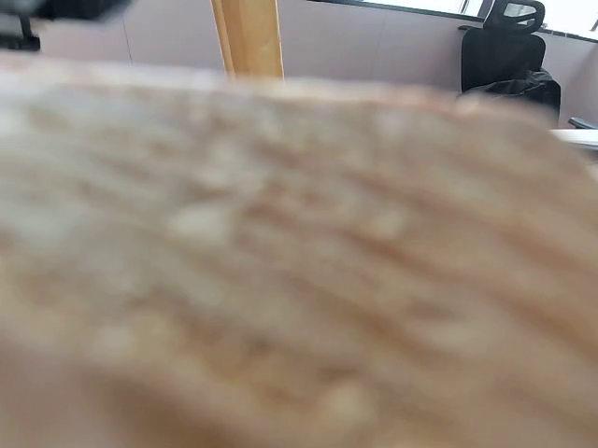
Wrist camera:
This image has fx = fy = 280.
Find the distance between the spot at pixel x=262, y=265 and the spot at pixel x=306, y=377. Measure in centimetres. Roughly is fine. Say it as you would aloud.
Three centimetres.
I want the one farther from the camera, the spot at pixel x=379, y=432 or the spot at pixel x=246, y=234.
The spot at pixel x=246, y=234.
Distance of the spot at pixel x=306, y=377 from the lens? Measure in centimetres. Roughly is fine. Say it as you would aloud.
Seven centimetres.
How long would a straight line from the spot at pixel x=370, y=349 to the spot at pixel x=27, y=341 be? Measure in centimetres. Roughly is fine. Say it as you would aloud.
Eight centimetres.
How far is the spot at pixel x=212, y=309 away from the spot at pixel x=379, y=432? Measure in centimetres. Roughly is fine. Say it as you would aloud.
Five centimetres.
Determine whether the spot at pixel x=27, y=341 is positioned farther from the camera than the spot at pixel x=262, y=265. Reply YES or NO.
NO.
